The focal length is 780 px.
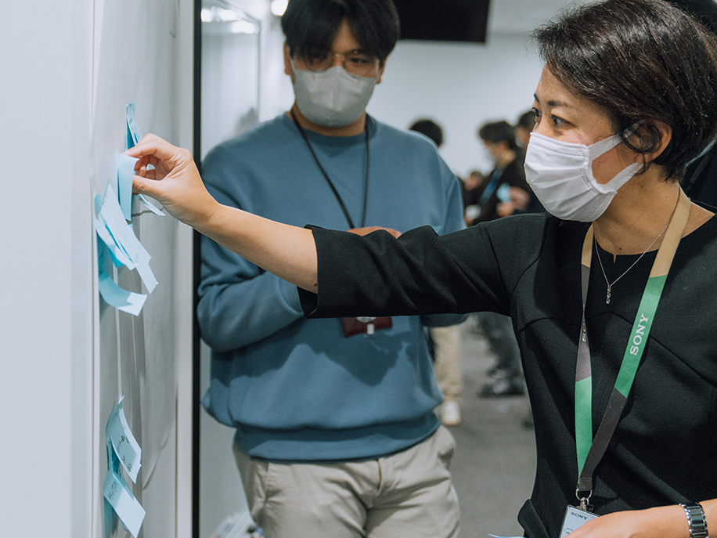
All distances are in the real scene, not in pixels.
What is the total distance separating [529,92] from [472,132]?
893 mm

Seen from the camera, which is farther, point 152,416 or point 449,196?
point 449,196

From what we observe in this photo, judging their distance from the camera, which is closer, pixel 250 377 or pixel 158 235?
pixel 158 235

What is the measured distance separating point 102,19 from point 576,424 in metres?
0.70

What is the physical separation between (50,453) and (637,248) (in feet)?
2.35

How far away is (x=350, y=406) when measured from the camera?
4.16ft

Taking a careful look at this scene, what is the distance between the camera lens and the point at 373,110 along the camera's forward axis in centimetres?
911

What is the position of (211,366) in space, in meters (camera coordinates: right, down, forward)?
(-0.26, 0.17, 1.38)

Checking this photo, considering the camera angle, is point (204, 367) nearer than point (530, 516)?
No

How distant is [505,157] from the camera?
4836 mm

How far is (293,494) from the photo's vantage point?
50.1 inches

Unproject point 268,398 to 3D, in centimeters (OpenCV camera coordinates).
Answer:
(-15, 21, 126)

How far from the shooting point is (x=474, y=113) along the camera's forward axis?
30.5 feet

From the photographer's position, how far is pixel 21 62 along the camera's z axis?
23.8 inches

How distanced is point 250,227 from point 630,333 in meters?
0.48

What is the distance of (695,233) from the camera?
3.16 feet

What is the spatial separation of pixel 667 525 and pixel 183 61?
93cm

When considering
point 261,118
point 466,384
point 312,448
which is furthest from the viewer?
point 466,384

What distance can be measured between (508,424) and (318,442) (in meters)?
3.28

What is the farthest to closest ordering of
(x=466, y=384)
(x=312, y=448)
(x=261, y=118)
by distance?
(x=466, y=384), (x=261, y=118), (x=312, y=448)

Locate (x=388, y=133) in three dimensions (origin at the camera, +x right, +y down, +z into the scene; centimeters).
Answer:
(5, -25, 144)

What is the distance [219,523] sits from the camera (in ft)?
6.43

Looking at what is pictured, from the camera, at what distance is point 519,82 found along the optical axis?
368 inches
